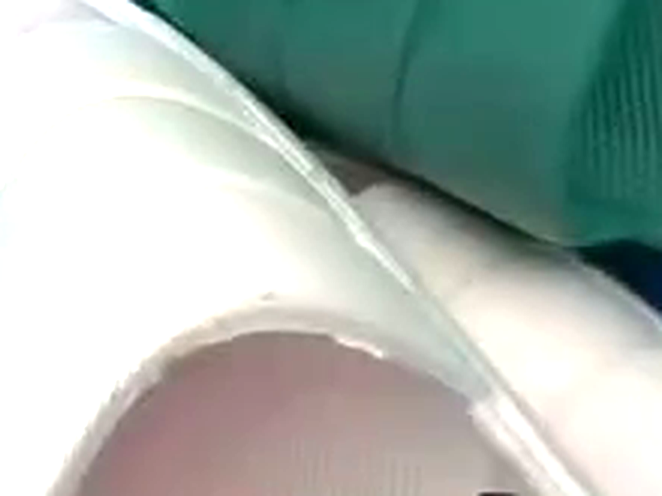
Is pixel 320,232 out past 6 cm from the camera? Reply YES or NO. YES
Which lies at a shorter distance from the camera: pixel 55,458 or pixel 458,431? Pixel 55,458
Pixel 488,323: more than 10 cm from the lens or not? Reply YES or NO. YES
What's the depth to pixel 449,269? 16 cm
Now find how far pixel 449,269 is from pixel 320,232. 3 cm
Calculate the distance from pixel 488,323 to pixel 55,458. 7 cm
